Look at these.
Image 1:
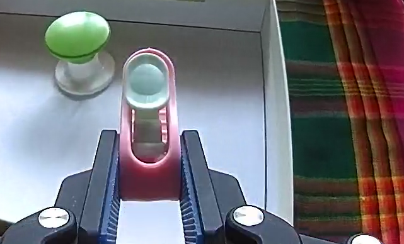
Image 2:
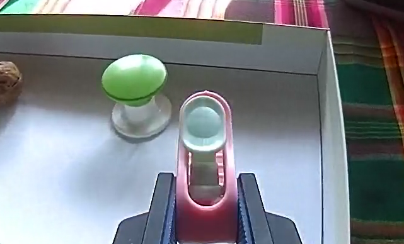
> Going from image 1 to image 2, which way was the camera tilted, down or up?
Up.
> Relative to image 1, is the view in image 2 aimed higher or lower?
Higher.
